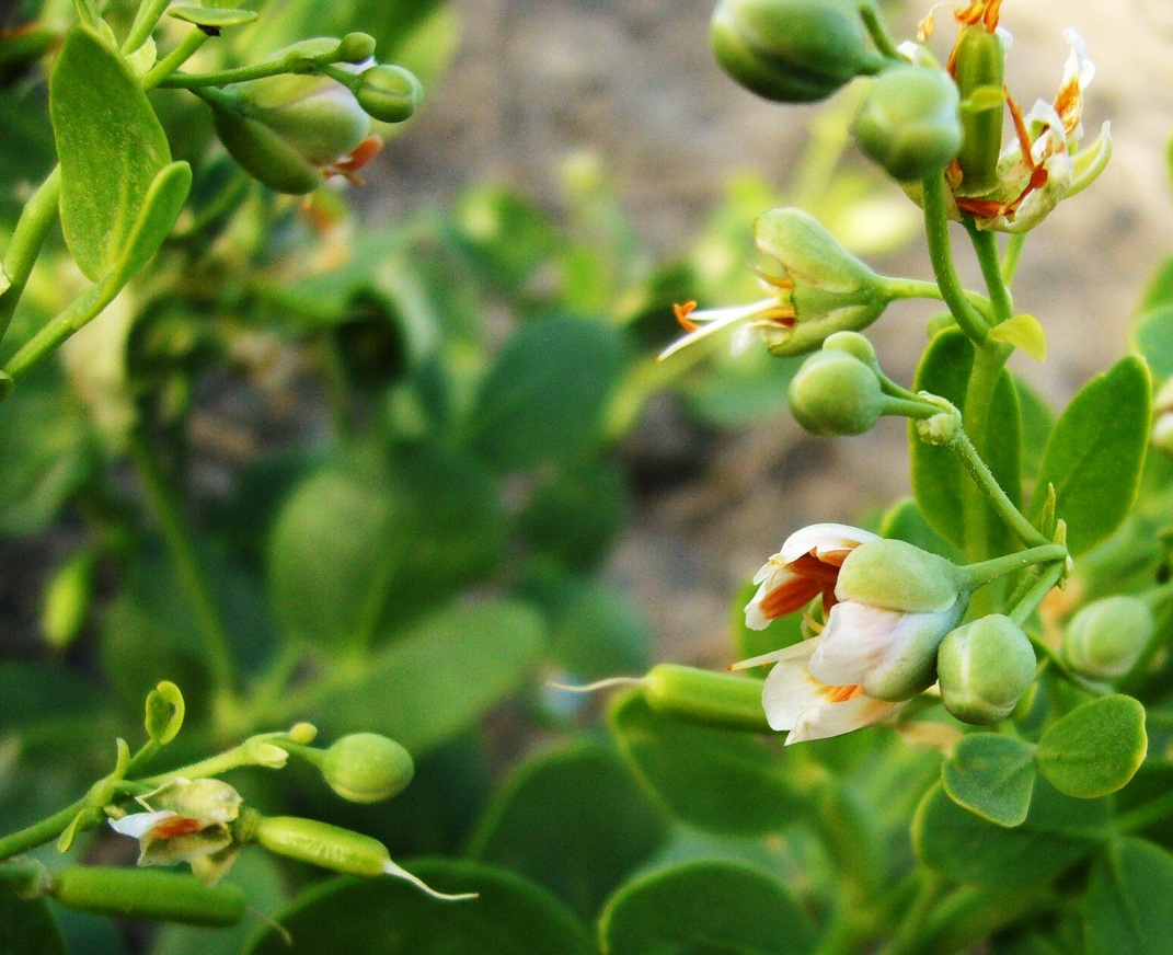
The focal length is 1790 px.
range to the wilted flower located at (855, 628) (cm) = 8.5
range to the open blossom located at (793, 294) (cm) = 9.4
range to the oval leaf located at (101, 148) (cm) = 9.1
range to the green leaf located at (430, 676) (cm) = 15.3
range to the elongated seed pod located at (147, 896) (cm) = 9.4
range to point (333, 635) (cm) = 16.1
